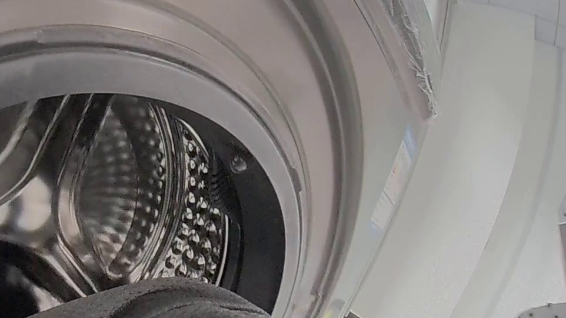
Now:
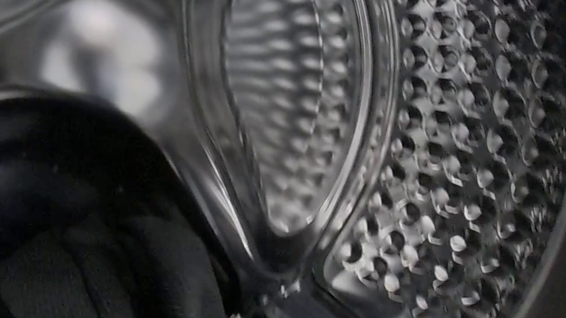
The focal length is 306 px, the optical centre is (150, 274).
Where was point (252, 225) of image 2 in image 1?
[94, 274]
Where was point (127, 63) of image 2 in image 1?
[27, 215]
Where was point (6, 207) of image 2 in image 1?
out of view
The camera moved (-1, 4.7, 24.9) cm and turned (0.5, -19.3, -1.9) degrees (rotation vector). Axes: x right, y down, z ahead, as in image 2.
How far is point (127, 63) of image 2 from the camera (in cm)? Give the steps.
Match in image 1: (27, 215)
Lens distortion: too large to triangulate
Depth ~ 15.6 cm
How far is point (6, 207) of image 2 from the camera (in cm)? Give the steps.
Match in image 1: out of view, so can't triangulate
Depth ~ 20.5 cm
